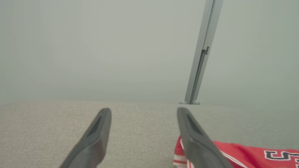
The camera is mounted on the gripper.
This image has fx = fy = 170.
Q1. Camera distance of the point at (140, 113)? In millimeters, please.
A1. 411 millimeters

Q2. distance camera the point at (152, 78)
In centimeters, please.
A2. 75.3 centimeters

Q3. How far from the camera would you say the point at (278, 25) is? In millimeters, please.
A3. 738 millimeters

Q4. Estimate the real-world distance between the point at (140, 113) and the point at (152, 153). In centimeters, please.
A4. 14.2 centimeters

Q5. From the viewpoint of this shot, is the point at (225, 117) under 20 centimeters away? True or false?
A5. False

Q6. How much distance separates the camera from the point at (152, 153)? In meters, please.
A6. 0.279 meters

